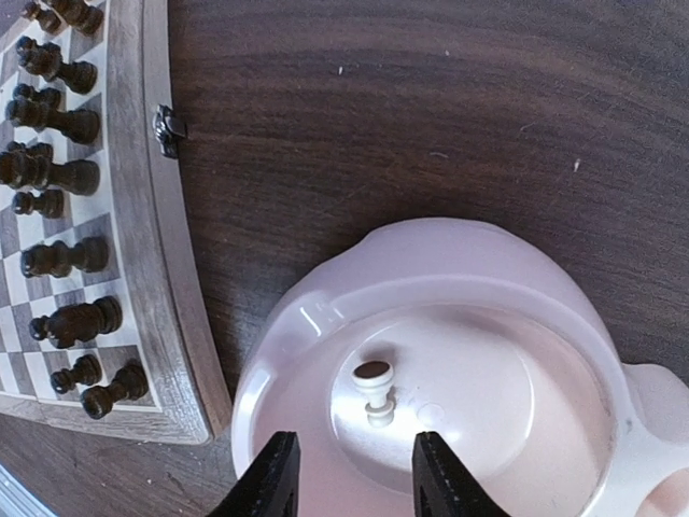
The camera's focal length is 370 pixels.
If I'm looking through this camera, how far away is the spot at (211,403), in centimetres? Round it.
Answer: 15 cm
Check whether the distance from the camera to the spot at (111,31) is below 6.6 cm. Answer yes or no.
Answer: No
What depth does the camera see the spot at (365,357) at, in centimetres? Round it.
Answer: 15 cm
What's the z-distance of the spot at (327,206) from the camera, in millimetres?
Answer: 147 mm
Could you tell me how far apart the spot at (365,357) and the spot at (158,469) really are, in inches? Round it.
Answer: 6 in
